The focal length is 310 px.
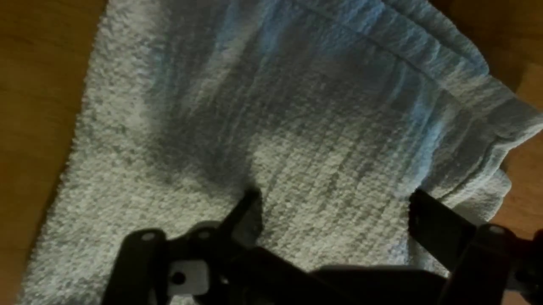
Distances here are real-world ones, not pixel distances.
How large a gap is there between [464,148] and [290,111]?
3.36 inches

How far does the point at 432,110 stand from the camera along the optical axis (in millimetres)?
144

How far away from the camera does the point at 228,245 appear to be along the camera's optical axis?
0.365 ft

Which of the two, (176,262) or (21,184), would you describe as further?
(21,184)

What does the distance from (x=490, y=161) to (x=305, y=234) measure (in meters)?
0.095

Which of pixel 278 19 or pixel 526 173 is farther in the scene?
pixel 526 173

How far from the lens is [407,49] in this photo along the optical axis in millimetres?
137

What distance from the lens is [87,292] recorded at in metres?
0.167

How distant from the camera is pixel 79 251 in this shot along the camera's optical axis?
0.162 meters

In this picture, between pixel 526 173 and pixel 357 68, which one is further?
pixel 526 173

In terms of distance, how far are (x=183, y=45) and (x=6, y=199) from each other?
0.120 meters

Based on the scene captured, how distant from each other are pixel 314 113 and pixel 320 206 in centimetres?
4.5

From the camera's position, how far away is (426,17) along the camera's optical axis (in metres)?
0.135

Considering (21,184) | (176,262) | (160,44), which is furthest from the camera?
(21,184)

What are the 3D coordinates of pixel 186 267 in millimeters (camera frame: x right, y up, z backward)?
(-26, -34, -93)

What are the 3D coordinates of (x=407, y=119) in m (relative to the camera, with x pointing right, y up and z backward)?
(0.061, 0.016, -0.141)

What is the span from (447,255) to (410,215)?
0.057 m

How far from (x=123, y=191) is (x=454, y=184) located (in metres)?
0.161

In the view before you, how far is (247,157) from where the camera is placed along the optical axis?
0.482 feet

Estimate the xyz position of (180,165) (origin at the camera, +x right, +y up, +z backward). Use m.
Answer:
(-0.045, -0.005, -0.150)

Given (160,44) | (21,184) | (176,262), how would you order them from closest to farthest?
(176,262) → (160,44) → (21,184)

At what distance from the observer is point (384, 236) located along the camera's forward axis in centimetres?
15.4

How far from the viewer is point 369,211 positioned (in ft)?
0.495
